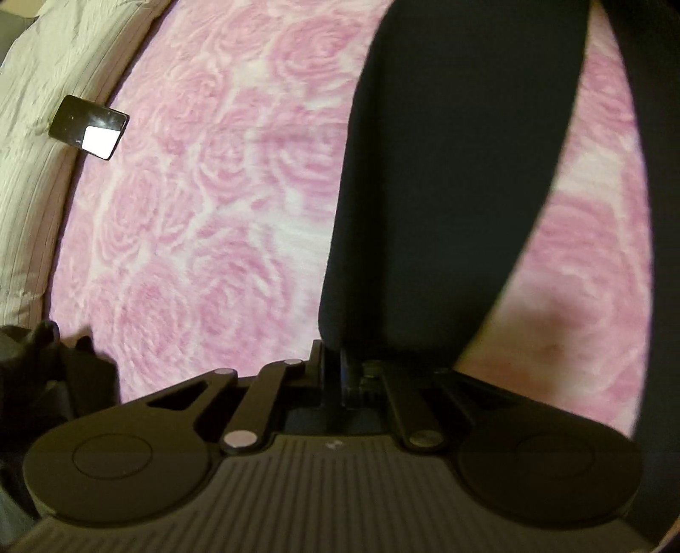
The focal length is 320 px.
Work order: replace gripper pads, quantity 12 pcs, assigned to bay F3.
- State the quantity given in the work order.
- The quantity is 12 pcs.
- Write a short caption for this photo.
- Gripper at black fabric on rose-patterned cloth
- The pink rose-patterned blanket at (221, 205) further away than the surface at (527, 255)?
- yes
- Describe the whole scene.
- A dark gripper reaches toward a long piece of black fabric lying on a pink and white rose-patterned cloth. A dark, shiny phone-like object rests near a pale ribbed fabric edge at the upper left. More dark material is visible at the left and right sides.
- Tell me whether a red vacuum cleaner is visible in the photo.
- No, there isn't one.
